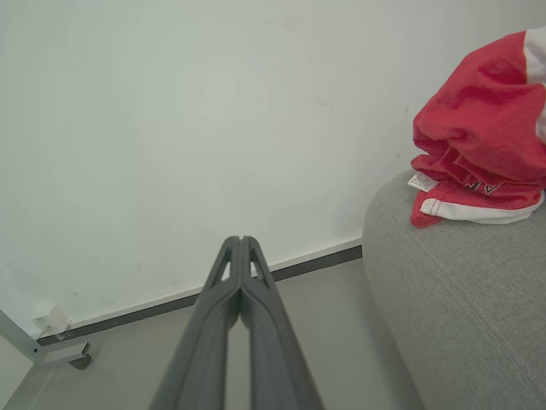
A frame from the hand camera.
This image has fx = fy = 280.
Prompt: Is the point at <114, 262> more remote from the camera than the point at <247, 77>? Return a boolean.
Response: true

Prompt: Estimate how far the point at <458, 172> lies from the point at <141, 213> in the physical scene. Answer in centimeters. Number only.
Response: 67.1

Prompt: Tell me how far into the scene the point at <110, 167> sits, measured from the camera. Answer in centimeters. Number only.
Response: 64.6

Prompt: Camera-wise, the point at <458, 172> or the point at <141, 213>, which is closer?
Response: point at <458, 172>

Prompt: i need the depth for the point at <217, 208>
Answer in centimeters. Number only.
Response: 70.9

Prompt: If I drew a straight line from the point at <13, 102> to the point at <110, 167>, how long would it be in centimeters? Number only.
Response: 24.2

